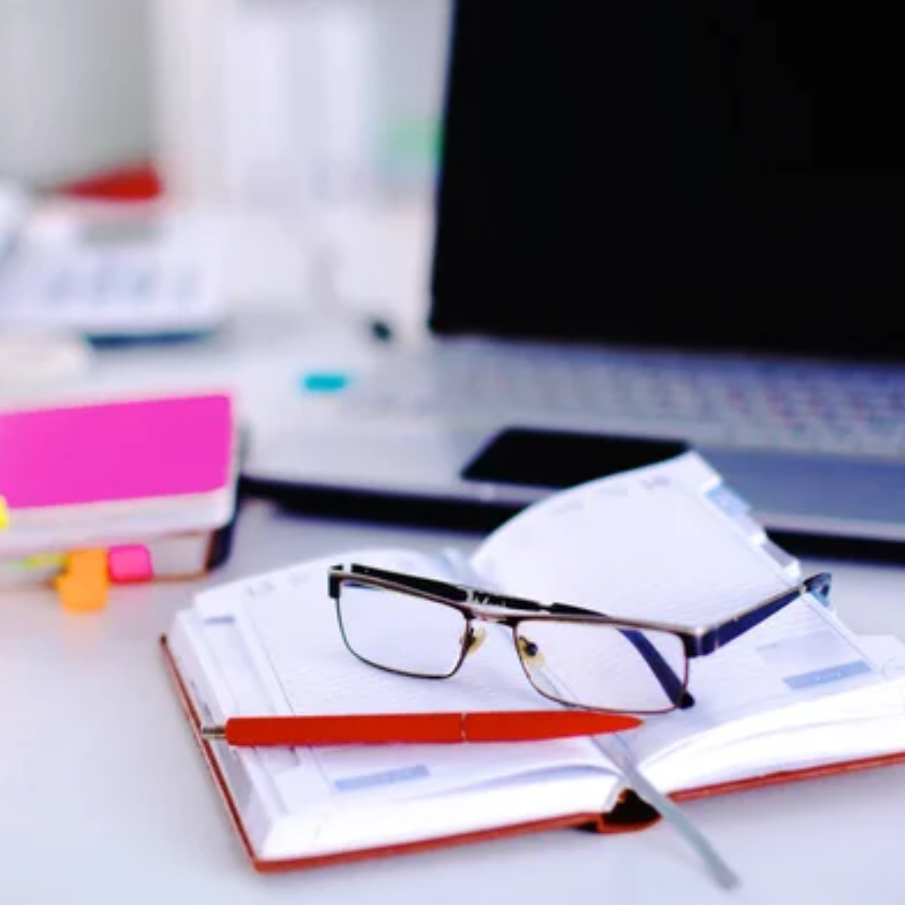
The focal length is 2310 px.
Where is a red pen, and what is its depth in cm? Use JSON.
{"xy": [416, 728], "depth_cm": 75.1}
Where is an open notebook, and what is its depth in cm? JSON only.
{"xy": [546, 781], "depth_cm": 73.9}
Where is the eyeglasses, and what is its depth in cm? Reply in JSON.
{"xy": [536, 638], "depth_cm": 80.3}
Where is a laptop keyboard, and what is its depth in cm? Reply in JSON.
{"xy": [712, 400], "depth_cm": 106.6}
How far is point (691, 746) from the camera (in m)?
0.749
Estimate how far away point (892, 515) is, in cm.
92.9
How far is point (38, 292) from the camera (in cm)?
132.2
